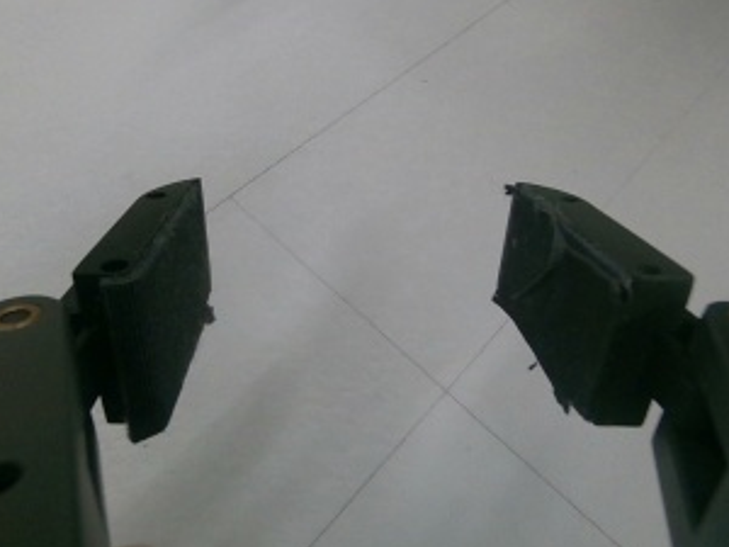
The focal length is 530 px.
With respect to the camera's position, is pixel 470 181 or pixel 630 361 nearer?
pixel 630 361

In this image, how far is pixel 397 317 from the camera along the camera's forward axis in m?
0.161

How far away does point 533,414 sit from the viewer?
0.498 feet

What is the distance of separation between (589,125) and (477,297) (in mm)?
95

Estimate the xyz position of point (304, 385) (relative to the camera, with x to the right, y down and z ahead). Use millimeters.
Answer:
(-17, 31, 146)

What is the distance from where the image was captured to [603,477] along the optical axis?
5.74 inches

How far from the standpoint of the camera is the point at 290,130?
19.2cm

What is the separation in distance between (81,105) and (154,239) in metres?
0.136

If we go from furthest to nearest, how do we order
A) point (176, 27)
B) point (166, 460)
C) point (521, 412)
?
point (176, 27) → point (521, 412) → point (166, 460)

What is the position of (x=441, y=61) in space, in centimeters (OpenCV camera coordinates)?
(3.1, -8.7, 22.0)

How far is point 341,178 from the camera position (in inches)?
7.24

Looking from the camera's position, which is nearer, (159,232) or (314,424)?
(159,232)

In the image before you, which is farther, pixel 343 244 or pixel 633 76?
pixel 633 76

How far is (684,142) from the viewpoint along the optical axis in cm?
21.4

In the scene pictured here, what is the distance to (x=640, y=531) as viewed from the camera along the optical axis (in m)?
0.140

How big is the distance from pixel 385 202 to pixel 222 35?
0.104m

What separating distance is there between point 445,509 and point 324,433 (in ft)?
0.118

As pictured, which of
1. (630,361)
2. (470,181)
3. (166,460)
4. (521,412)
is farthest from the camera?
(470,181)

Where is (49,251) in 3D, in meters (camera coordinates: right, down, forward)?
(-0.097, -0.007, 0.155)

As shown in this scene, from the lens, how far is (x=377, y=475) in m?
0.137

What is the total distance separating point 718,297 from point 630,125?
0.076m

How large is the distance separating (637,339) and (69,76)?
20.7 centimetres

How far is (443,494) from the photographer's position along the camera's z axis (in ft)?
0.452
